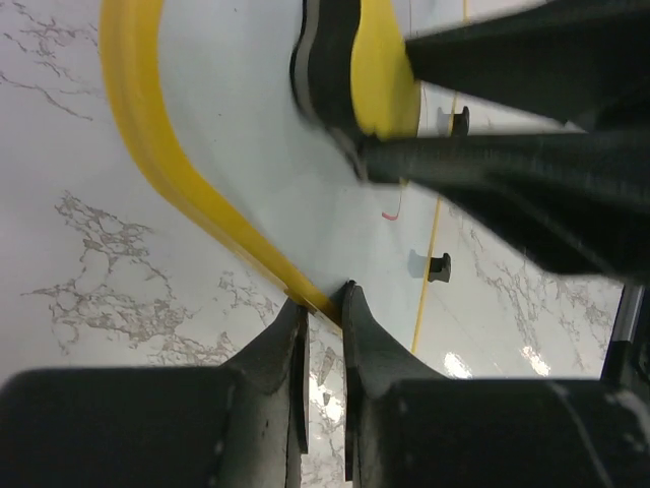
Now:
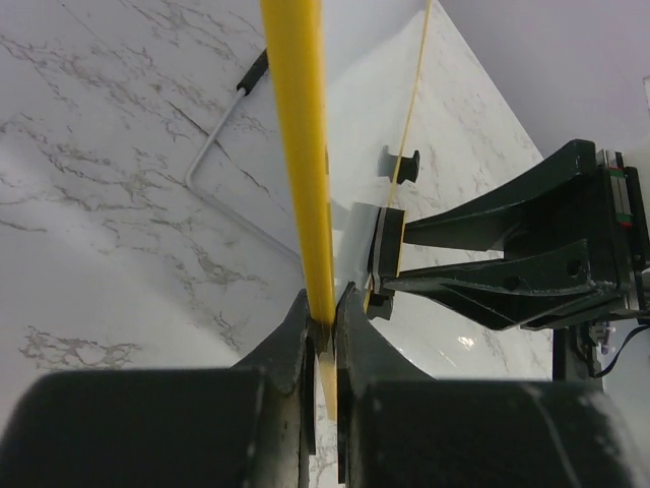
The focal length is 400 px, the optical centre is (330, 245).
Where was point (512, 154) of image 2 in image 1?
hidden
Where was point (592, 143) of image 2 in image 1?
moved
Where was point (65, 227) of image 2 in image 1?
[108, 120]
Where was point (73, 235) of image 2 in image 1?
[113, 128]
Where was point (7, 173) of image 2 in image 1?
[70, 69]
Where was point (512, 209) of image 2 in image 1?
moved
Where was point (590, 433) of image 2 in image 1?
on the gripper
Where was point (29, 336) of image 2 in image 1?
[64, 197]
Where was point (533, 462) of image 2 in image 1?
on the gripper
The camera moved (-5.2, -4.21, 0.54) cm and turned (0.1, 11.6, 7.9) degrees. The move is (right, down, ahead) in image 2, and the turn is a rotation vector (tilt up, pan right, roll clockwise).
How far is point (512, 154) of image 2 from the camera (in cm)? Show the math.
Same point in image 1: hidden, so can't triangulate
Estimated depth ~ 63.1 cm
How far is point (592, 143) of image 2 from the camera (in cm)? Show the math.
Same point in image 1: it moved, so can't triangulate
Estimated depth ~ 18.7 cm
